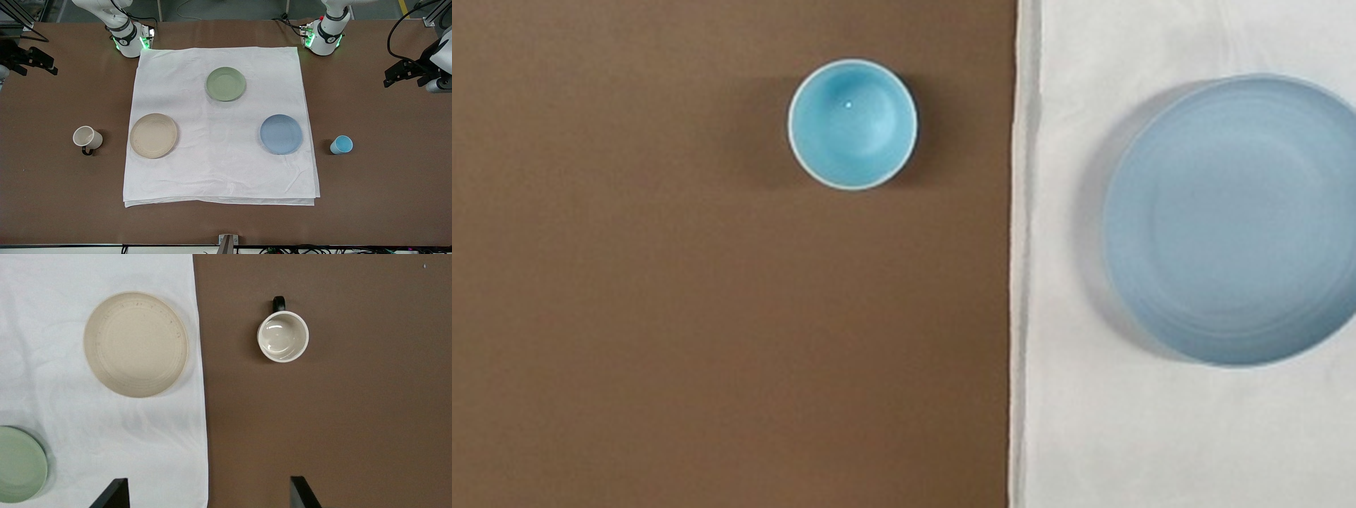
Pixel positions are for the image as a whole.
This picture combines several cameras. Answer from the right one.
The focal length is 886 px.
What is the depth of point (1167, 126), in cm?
59.2
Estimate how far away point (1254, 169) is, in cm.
59.6
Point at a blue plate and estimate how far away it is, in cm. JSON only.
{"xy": [1251, 217], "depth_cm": 60.1}
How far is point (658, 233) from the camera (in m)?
0.621
